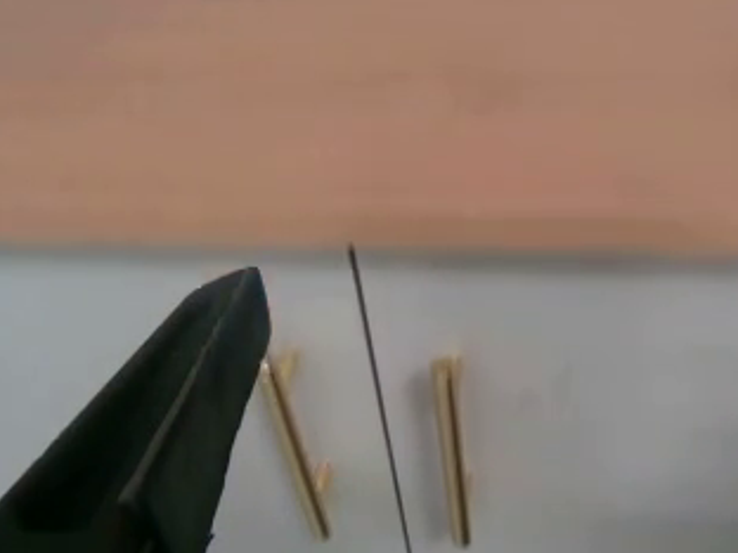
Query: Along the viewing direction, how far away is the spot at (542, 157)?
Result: The camera is 32.2 cm from the spot at (542, 157).
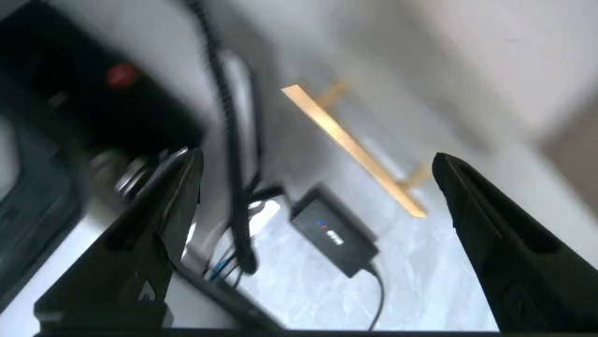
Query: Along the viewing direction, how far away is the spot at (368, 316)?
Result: The camera is 75.9 cm from the spot at (368, 316).
